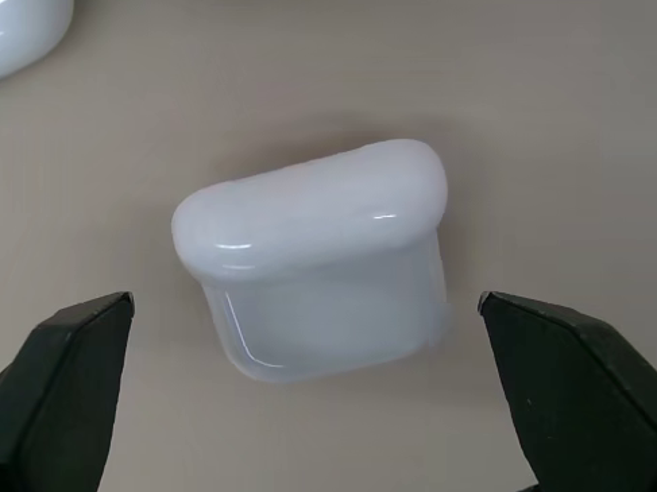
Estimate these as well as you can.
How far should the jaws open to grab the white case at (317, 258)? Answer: 4.7cm
